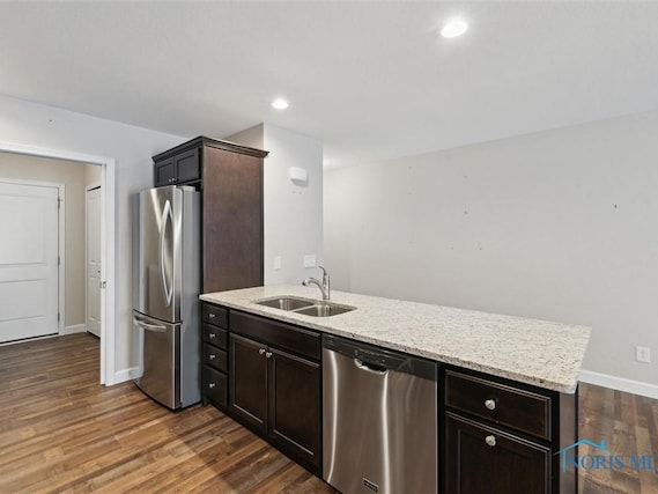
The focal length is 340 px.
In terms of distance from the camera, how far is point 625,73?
7.82 ft

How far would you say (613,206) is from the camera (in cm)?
325

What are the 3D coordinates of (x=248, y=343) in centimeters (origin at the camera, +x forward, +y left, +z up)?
(231, 56, -66)

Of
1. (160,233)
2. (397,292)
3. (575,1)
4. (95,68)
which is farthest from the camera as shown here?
(397,292)

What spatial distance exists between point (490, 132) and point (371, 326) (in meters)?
2.89

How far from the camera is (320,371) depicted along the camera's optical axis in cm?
186

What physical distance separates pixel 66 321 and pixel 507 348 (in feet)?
18.0

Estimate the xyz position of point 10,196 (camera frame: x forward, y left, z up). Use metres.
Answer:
(4.12, 4.03, 0.64)

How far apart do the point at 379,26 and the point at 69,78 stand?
82.8 inches

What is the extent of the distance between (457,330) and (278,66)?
1928mm

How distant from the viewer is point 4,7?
1571 mm

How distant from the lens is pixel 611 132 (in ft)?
10.7

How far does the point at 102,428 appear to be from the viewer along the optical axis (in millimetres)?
2384

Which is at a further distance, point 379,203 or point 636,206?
point 379,203

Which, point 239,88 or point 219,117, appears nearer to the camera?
point 239,88

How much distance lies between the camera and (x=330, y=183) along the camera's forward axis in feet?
18.3

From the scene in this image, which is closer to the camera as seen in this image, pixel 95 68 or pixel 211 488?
pixel 211 488

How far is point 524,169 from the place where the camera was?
12.3 feet

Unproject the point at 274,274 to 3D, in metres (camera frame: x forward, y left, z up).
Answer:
(3.39, 0.55, -0.28)

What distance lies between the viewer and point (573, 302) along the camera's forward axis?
3465mm

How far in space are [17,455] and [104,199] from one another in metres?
2.06

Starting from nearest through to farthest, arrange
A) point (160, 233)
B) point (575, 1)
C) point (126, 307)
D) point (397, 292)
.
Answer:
point (575, 1), point (160, 233), point (126, 307), point (397, 292)

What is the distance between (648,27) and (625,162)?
5.60 feet
